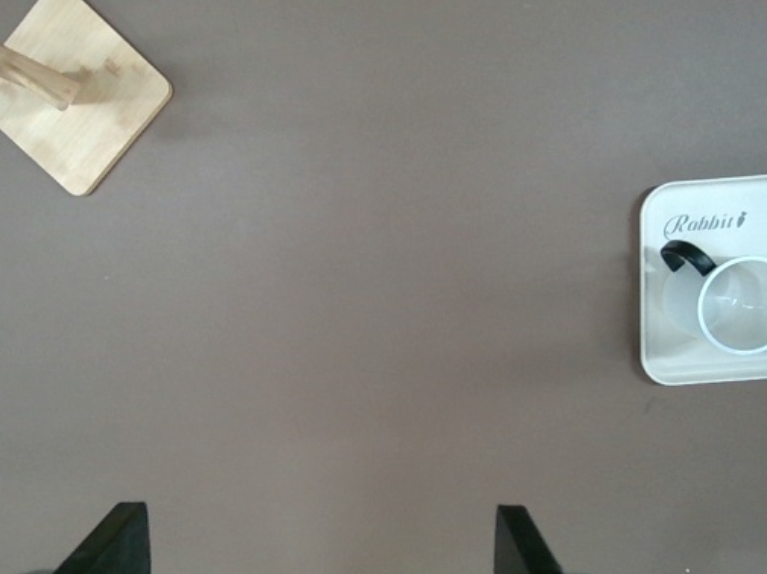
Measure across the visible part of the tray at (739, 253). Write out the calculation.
True span ≈ 22.2 cm
Edges: (738, 178), (743, 380)
Apparent span = sqrt((743 - 738)^2 + (380 - 178)^2) = 202 px
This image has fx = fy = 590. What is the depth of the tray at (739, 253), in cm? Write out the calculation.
Distance = focal length * true span / apparent span = 590 * 22.2 / 202 = 64.8 cm
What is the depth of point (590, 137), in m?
0.621
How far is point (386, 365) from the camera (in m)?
0.664
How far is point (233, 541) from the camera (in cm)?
70.2
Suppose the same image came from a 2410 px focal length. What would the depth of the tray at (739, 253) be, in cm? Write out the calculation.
Distance = focal length * true span / apparent span = 2410 * 22.2 / 202 = 264.9 cm
